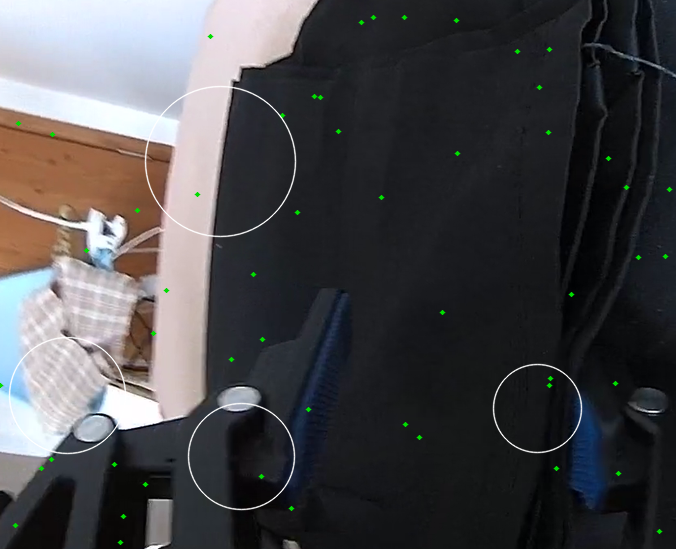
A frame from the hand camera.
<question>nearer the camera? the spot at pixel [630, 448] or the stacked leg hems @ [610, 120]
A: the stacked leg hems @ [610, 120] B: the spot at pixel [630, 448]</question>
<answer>B</answer>
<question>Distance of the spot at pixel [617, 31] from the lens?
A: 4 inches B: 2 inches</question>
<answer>A</answer>
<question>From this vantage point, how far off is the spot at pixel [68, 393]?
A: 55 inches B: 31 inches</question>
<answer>B</answer>
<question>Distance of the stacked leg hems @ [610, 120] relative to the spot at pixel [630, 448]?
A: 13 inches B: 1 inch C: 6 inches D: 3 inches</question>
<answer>D</answer>
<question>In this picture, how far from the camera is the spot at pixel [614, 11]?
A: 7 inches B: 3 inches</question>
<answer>B</answer>
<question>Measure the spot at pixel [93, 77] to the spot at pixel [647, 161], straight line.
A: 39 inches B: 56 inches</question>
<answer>B</answer>
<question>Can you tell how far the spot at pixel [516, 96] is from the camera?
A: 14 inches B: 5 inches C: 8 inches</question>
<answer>B</answer>
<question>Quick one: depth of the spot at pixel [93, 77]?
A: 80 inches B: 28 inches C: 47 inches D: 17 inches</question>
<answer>C</answer>
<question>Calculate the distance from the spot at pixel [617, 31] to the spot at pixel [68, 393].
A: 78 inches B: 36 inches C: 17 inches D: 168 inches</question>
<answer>B</answer>
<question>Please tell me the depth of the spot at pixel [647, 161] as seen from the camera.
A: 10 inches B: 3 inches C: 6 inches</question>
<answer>B</answer>
